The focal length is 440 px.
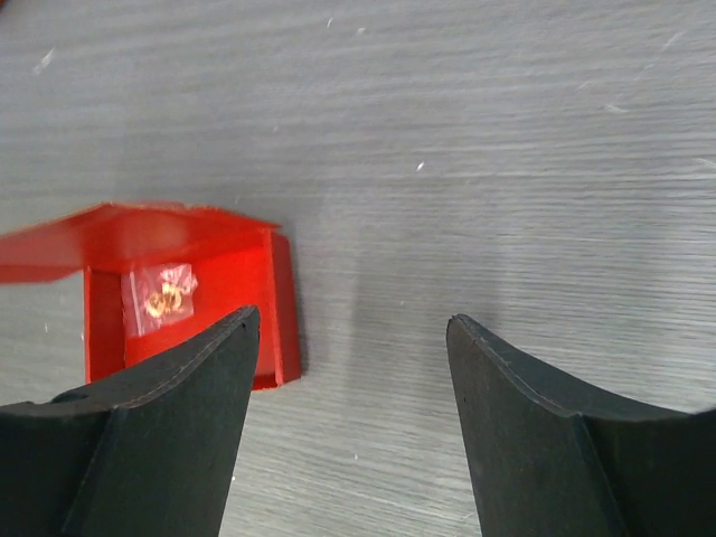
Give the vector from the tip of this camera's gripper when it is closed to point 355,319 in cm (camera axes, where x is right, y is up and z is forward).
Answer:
(0.0, -0.9, 8.6)

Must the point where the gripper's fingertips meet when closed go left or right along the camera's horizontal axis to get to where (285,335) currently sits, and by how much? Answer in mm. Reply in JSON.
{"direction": "left", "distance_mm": 36}

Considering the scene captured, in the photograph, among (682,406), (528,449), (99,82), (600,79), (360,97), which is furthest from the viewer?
(99,82)

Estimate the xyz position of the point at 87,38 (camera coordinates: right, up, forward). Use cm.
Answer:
(-20.1, 16.9, 31.9)

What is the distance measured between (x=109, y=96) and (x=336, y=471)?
0.292 metres

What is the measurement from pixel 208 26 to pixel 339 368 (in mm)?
236

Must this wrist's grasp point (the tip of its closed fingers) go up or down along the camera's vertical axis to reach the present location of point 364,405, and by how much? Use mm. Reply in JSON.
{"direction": "down", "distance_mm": 54}

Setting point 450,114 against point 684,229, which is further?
point 450,114

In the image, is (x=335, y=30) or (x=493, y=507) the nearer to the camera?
(x=493, y=507)

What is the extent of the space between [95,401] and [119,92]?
30.2cm

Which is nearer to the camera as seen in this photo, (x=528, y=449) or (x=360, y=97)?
(x=528, y=449)

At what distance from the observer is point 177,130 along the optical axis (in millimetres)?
285

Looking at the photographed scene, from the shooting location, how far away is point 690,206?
192mm

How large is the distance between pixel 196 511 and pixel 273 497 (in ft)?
0.536

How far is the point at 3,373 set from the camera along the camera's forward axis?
0.312m

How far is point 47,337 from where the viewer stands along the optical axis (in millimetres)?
303

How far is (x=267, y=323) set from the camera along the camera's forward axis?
249 mm

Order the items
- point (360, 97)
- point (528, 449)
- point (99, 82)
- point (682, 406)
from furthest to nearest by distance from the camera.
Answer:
point (99, 82) → point (360, 97) → point (682, 406) → point (528, 449)

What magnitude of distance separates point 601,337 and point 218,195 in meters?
0.223

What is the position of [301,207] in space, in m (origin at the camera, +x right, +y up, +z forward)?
(-0.033, 0.035, 0.251)

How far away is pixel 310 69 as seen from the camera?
25.9 centimetres

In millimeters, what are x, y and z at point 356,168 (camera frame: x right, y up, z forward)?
(-2, 55, 243)

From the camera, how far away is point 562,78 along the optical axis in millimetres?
214

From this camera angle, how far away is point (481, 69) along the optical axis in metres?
0.227

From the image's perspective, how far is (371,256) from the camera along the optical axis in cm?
23.5

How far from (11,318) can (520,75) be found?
373 millimetres

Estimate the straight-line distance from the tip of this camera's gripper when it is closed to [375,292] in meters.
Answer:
0.085
